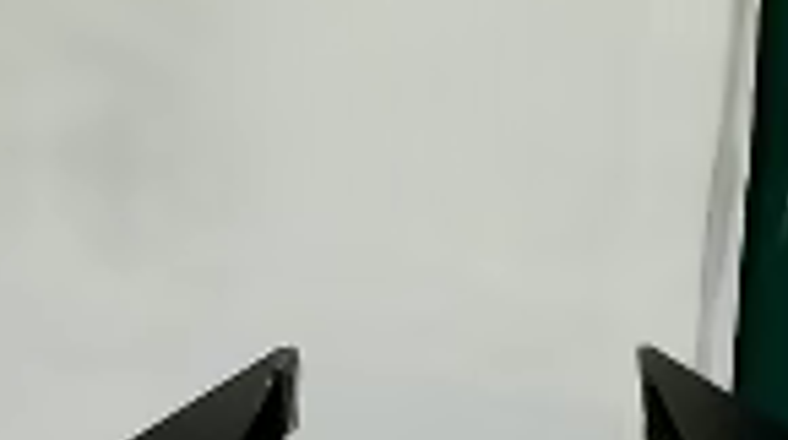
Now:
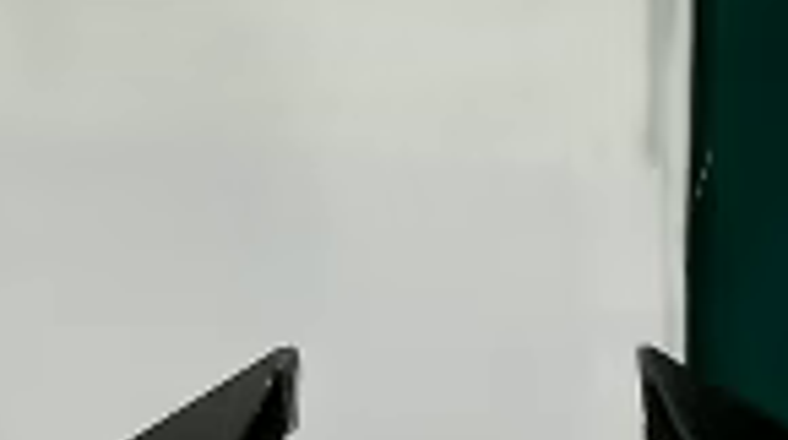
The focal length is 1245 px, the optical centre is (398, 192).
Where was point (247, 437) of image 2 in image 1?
on the gripper
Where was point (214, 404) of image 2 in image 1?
on the gripper
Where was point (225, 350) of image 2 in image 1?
out of view
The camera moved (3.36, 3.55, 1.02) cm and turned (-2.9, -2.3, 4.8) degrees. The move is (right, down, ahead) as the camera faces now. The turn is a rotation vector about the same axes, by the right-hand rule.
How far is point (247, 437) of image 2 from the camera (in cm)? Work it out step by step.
Match in image 1: it moves with the camera, so can't triangulate
Depth ≈ 14.1 cm
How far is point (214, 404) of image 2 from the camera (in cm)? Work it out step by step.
Match in image 1: it moves with the camera, so can't triangulate
Depth ≈ 14.6 cm
